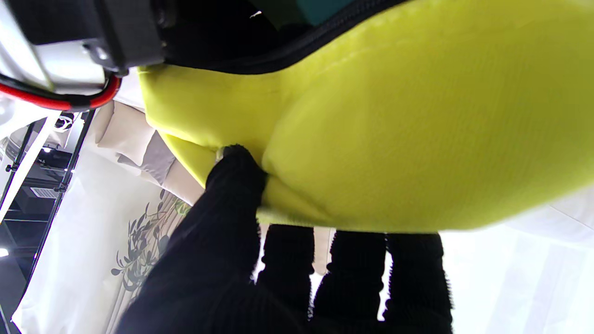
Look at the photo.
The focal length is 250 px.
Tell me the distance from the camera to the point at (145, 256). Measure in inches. 29.0 in
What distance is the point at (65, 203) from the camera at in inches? 36.0 in
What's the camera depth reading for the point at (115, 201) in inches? 33.9 in
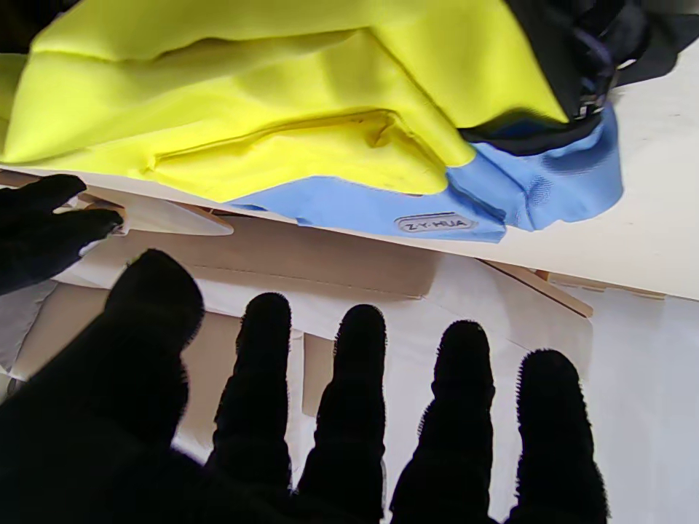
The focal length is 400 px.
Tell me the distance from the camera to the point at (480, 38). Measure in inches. 5.6 in
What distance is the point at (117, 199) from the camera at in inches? 28.1 in
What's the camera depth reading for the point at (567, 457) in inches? 4.0 in
